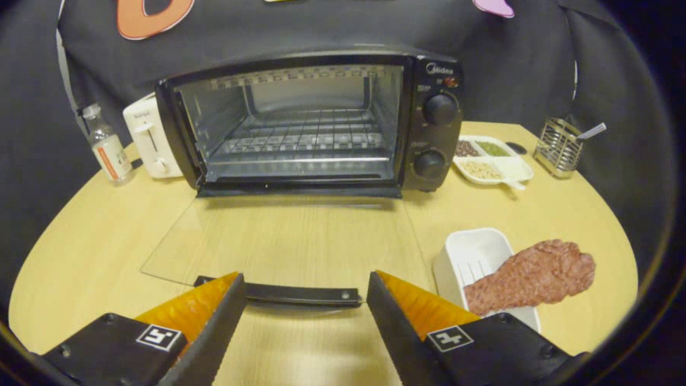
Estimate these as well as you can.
Depth-wise, which is further back, the white toaster near (149, 134) or the toaster oven near (312, 123)?
A: the toaster oven
B: the white toaster
A

Depth-wise, which is further back, the spot at pixel (202, 72) or the spot at pixel (354, 5)?
A: the spot at pixel (354, 5)
B: the spot at pixel (202, 72)
A

Depth-wise, which is further back, the spot at pixel (136, 158) or the white tray near (469, 255)?
A: the white tray near (469, 255)
B: the spot at pixel (136, 158)
B

Depth-wise, which is further back, the spot at pixel (179, 59) or the spot at pixel (518, 176)?
A: the spot at pixel (179, 59)
B: the spot at pixel (518, 176)
A

Depth-wise, which is further back, the spot at pixel (360, 252) or the spot at pixel (205, 294)?
A: the spot at pixel (205, 294)
B: the spot at pixel (360, 252)
B

